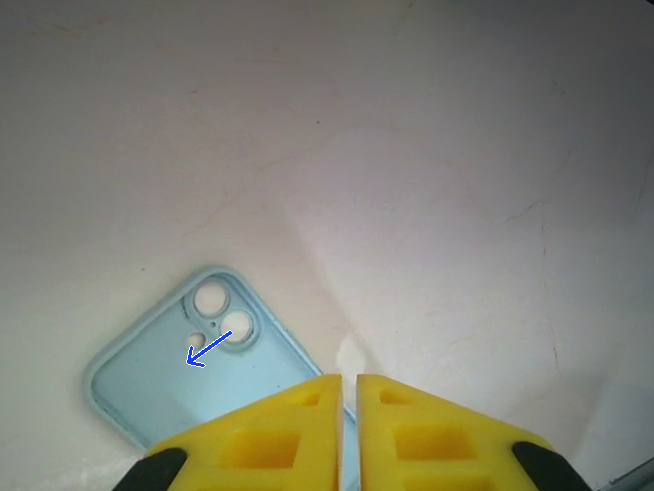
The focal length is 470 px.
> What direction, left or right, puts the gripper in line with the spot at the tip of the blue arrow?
left
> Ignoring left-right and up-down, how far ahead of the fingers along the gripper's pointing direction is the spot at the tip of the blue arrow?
0.082 metres
